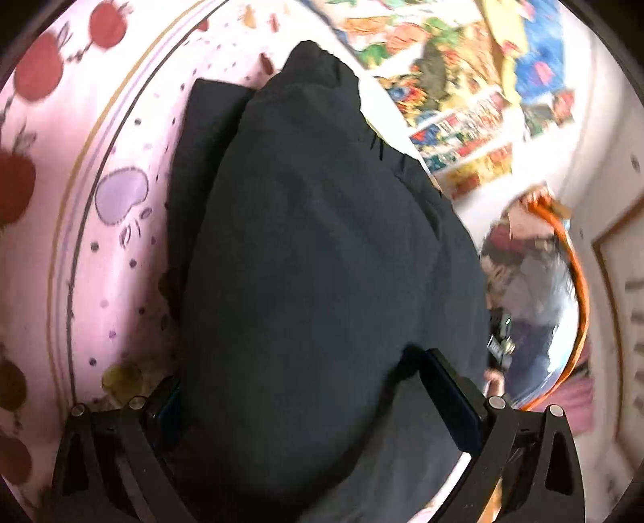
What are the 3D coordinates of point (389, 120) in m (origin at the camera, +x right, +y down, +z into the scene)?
(0.199, -0.439, 0.574)

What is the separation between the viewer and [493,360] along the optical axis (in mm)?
373

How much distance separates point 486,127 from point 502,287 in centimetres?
55.3

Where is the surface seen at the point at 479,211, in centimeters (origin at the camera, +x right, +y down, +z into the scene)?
(91.9, -38.3, 117.3)

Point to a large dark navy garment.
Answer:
(314, 250)

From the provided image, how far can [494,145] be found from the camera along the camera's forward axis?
68.1 cm

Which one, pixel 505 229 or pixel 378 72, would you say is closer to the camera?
pixel 378 72

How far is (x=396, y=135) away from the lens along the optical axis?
63.0cm

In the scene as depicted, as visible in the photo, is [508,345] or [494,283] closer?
[508,345]

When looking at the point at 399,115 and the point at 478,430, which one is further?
the point at 399,115

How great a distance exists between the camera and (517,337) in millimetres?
490

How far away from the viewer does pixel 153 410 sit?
58 mm

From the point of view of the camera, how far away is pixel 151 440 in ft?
0.17

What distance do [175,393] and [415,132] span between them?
0.81 m

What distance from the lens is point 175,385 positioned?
0.07 metres

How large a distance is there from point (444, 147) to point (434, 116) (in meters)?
0.16

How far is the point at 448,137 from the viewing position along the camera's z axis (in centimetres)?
64.8
